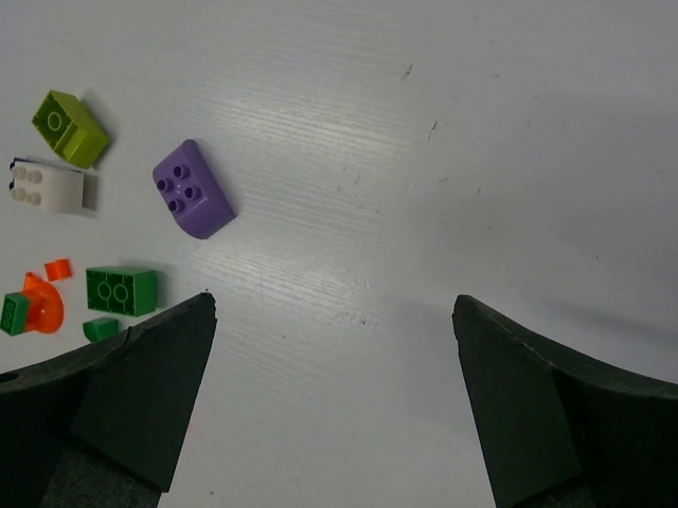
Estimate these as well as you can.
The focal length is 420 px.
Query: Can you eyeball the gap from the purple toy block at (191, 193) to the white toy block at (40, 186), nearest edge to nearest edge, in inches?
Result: 3.1
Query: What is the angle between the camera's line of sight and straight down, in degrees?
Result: 21
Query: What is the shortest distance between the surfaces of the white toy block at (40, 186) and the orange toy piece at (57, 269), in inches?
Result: 1.8
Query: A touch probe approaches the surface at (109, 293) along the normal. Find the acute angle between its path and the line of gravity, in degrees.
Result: 1
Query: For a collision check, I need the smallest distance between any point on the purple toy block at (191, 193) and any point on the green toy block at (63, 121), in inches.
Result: 2.3
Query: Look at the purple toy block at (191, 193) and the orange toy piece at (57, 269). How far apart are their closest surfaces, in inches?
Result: 5.2
